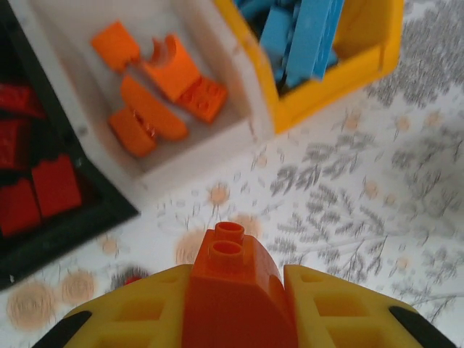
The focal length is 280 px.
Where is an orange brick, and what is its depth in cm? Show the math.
Pixel: (114, 45)
Edges: (103, 59), (132, 37)
Size in pixels = sqrt((132 - 103)^2 + (59 - 37)^2) = 36 px
Actual size ≈ 3.1 cm
Distance = focal length * actual size / size in pixels = 280 * 3.1 / 36 = 24.1 cm
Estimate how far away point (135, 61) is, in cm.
25.4
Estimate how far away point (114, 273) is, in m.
0.240
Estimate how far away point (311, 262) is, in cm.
24.1
